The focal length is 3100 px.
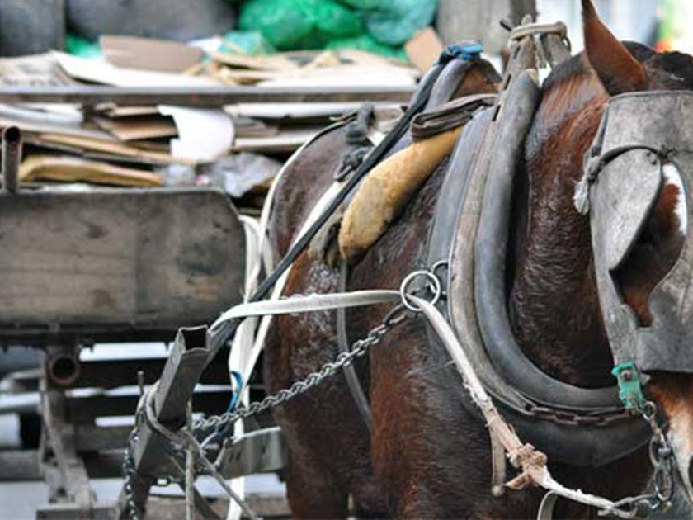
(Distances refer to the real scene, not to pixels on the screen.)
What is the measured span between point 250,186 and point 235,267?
1.43ft

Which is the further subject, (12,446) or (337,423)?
(12,446)

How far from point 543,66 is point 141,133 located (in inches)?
148

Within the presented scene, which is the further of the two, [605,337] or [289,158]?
[289,158]

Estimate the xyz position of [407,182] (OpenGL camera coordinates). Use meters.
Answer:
(0.13, 0.16, -6.57)

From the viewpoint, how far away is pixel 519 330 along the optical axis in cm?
582

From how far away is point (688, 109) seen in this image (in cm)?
511

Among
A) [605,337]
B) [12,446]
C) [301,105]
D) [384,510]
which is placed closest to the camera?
[605,337]

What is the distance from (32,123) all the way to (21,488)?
5032mm

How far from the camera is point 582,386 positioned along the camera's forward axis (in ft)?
18.8

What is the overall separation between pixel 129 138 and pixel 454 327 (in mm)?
4327

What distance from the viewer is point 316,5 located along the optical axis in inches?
458

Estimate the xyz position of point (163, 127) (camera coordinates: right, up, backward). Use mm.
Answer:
(-601, 435, -10185)

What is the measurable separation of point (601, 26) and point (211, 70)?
573cm

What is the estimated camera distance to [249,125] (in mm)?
10337

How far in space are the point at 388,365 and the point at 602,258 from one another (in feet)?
3.85

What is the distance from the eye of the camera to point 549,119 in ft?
19.1

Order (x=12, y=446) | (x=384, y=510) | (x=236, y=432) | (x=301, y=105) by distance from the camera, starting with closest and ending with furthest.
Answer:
(x=384, y=510)
(x=236, y=432)
(x=301, y=105)
(x=12, y=446)

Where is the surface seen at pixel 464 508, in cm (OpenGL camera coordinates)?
(23, -48, -597)

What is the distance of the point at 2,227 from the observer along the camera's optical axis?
9.28 metres

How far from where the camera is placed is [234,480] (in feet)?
27.7

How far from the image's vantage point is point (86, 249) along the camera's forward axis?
30.9ft

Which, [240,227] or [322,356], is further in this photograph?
[240,227]
